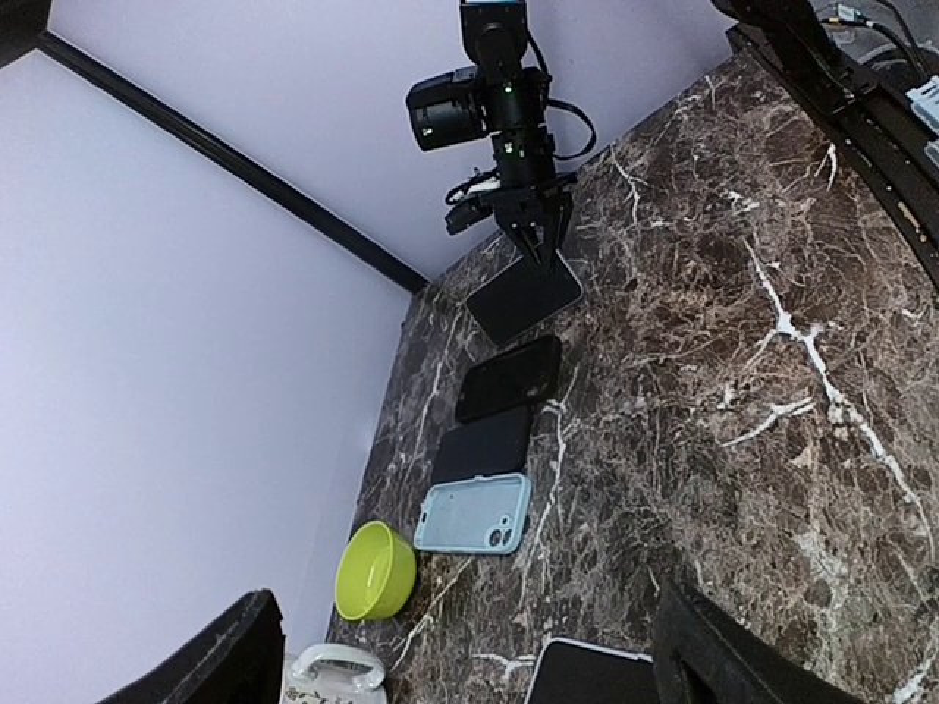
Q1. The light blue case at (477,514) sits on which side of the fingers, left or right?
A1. Right.

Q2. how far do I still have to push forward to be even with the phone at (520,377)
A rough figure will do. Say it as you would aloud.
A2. Forty-one centimetres.

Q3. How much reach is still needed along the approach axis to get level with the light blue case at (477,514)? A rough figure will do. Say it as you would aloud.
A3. Thirty centimetres.

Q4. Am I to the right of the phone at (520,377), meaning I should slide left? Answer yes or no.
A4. No.

